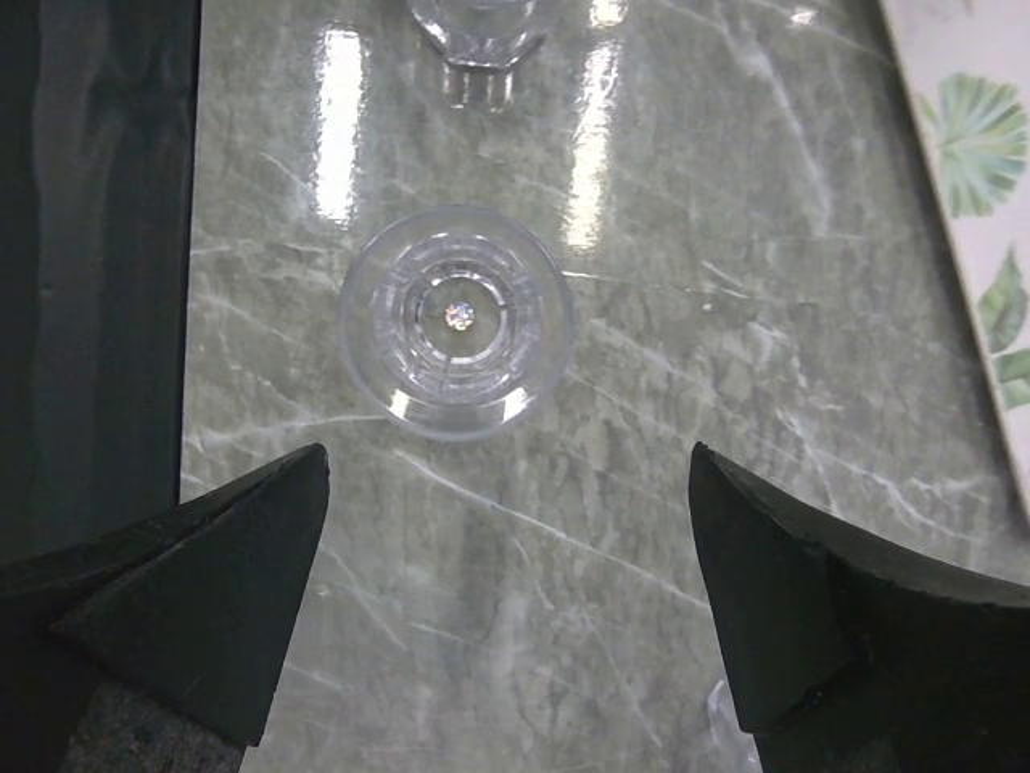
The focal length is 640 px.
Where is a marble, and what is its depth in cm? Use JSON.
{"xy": [710, 157], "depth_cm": 31.3}
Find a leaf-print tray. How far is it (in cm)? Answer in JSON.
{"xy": [959, 49], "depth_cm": 30.9}
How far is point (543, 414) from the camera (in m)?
0.32
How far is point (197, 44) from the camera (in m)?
0.29
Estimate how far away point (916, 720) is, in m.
0.06
